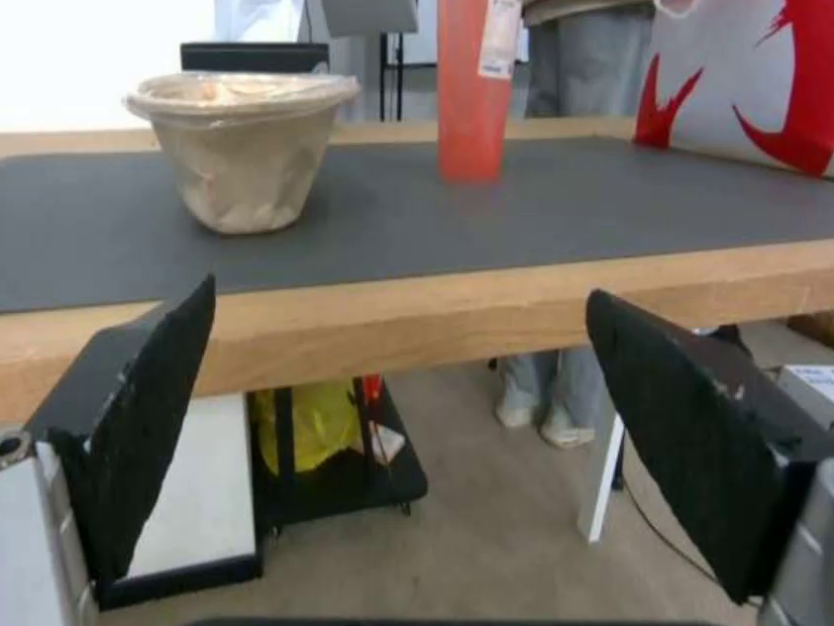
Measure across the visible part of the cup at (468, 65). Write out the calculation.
Physical size ~ 6.2 cm
Endpoints: (438, 65), (513, 65)
Size in pixels = 513 - 438 = 75 px
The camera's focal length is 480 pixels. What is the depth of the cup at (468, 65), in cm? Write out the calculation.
Distance from the camera = focal length * physical size / size in pixels = 480 * 6.2 / 75 = 39.7 cm
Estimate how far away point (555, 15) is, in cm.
110.7
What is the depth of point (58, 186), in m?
0.419
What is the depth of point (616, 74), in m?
1.058
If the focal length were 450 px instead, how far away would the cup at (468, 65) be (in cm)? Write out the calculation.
Distance from the camera = focal length * physical size / size in pixels = 450 * 6.2 / 75 = 37.2 cm
